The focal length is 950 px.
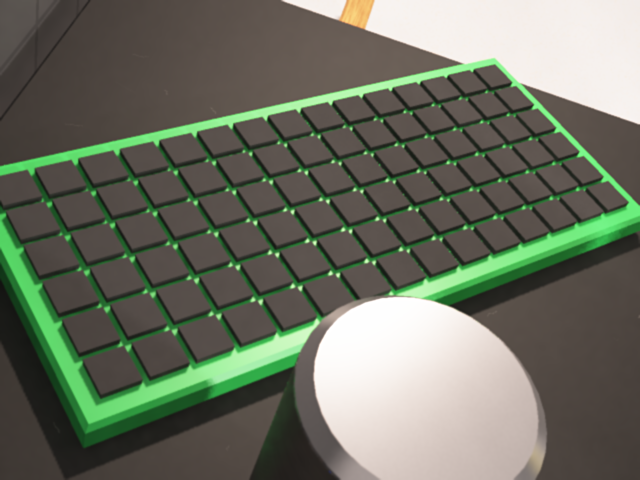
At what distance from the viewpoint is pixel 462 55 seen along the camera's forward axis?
5.966ft

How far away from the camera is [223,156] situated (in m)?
0.429

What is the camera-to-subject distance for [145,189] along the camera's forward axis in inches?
15.74

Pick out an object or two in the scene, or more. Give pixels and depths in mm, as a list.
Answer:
- keyboard (284, 232): 403 mm

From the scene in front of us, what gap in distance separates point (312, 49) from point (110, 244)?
7.81 inches

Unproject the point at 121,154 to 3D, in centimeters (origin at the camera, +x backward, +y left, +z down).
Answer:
(-41.2, 8.6, -3.7)

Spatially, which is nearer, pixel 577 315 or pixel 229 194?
pixel 229 194

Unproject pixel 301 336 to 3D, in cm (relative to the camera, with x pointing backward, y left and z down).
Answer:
(-37.2, 0.7, 3.8)

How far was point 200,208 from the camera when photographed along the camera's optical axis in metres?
0.404

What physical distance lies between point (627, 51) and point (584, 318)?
1682 millimetres

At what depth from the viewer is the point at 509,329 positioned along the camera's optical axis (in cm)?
42.1

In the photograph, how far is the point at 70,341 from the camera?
1.133 feet

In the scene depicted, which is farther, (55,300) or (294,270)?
(294,270)

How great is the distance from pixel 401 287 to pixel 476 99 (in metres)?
0.145

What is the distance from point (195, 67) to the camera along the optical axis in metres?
0.488

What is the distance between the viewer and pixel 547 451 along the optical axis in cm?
38.2

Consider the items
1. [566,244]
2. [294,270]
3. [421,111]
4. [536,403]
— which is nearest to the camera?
[536,403]
